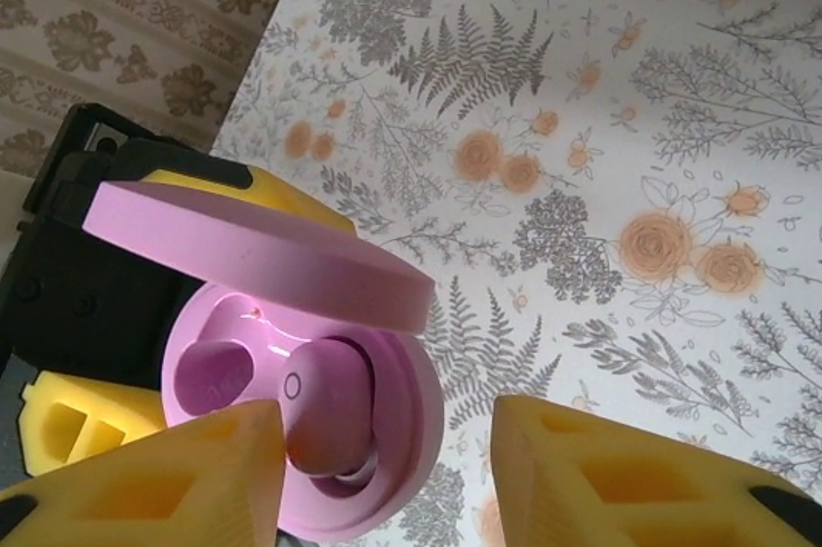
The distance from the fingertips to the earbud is 12 mm.
